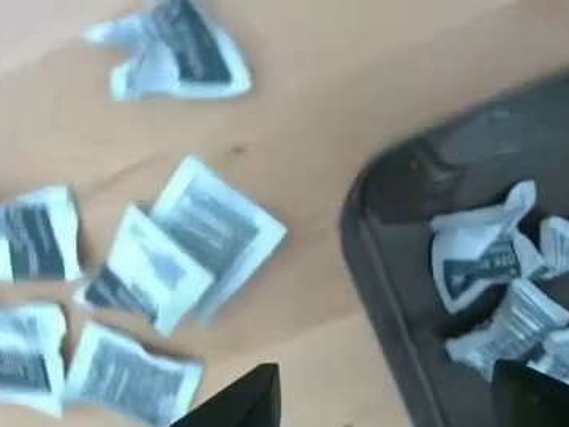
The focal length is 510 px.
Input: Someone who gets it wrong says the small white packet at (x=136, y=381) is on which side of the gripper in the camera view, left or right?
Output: right
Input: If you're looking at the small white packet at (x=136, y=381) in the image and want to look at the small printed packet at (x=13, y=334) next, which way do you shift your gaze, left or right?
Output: left
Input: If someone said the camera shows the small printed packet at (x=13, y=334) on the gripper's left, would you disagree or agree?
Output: agree
